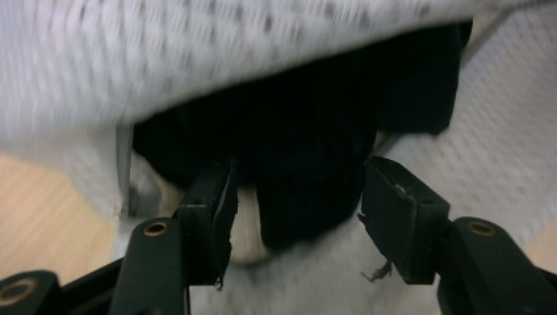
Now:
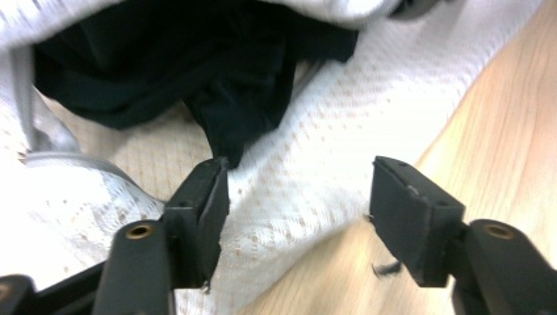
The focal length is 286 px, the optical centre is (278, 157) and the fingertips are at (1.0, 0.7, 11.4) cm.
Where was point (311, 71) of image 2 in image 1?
[398, 135]
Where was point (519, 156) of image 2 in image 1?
out of view
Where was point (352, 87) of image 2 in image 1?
[440, 160]
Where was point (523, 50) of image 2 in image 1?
out of view
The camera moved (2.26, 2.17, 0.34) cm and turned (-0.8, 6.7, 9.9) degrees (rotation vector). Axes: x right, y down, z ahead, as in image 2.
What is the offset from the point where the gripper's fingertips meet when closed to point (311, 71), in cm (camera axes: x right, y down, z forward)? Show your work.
In image 1: (398, 135)
Lens distortion: small
Without the rotation = (398, 135) rotated by (0.8, -6.7, -9.9) degrees = (355, 115)
Parallax in x = 355 - 311 = 44 px
Pixels from centre = 355 - 278 = 77 px
Depth = (focal length * move right - pixels from centre * move ahead) / parallax = (286 * 2.26 - 77 * 0.34) / 44 = (646.36 - 26.18) / 44 = 620.18 / 44 = 14.1 cm
Right of the camera = (x - centre x) * depth / focal length = (311 - 278) * 14.1 / 286 = 1.6 cm
Down from the camera = (y - centre y) * depth / focal length = (71 - 157) * 14.1 / 286 = -4.2 cm
Offset = (right, down, depth) - fingertips = (1.6, -4.2, 14.1) - (1.0, 0.7, 11.4) = (0.6, -4.9, 2.7) cm
Between the fingers? no
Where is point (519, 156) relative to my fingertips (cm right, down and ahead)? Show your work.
In image 1: out of view, so can't triangulate
Depth: about 12.9 cm
Right of the camera = (x - centre x) * depth / focal length = (519 - 278) * 12.9 / 286 = 10.9 cm
Down from the camera = (y - centre y) * depth / focal length = (156 - 157) * 12.9 / 286 = 0.0 cm
Offset = (right, down, depth) - fingertips = (10.9, 0.0, 12.9) - (1.0, 0.7, 11.4) = (9.9, -0.7, 1.5) cm
Between the fingers? no
